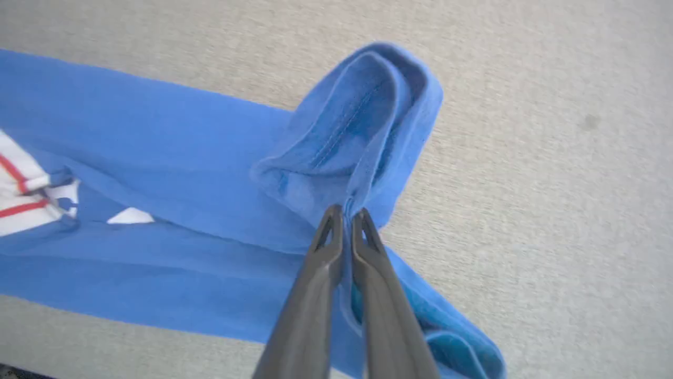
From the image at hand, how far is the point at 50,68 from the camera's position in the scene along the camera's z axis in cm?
16.4

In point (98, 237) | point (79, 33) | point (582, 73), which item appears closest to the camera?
point (98, 237)

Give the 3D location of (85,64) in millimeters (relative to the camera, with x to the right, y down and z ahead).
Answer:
(-179, -88, 176)

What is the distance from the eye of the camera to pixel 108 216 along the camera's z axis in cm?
16.3

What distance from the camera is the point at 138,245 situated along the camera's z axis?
0.158m

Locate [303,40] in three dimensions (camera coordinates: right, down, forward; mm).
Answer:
(-25, -109, 190)

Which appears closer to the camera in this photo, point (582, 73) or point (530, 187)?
point (530, 187)

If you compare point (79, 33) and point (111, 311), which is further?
point (79, 33)

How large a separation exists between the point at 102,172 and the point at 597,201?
0.348 m

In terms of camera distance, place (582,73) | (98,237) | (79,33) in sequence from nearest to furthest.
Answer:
(98,237)
(79,33)
(582,73)

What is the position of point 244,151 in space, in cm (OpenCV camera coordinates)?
(-6.0, -2.4, 17.0)

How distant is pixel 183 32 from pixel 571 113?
30.2 cm

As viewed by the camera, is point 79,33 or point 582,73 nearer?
point 79,33

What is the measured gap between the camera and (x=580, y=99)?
202mm

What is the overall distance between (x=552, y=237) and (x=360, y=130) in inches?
6.44

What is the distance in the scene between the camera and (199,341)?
0.530 ft

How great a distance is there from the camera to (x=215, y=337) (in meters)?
0.162

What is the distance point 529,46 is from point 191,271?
0.304m

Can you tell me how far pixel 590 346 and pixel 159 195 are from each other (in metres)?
0.316

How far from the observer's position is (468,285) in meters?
0.173

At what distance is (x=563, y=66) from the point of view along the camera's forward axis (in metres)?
0.207

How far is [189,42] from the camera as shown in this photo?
184 mm

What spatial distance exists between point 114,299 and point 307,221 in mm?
133
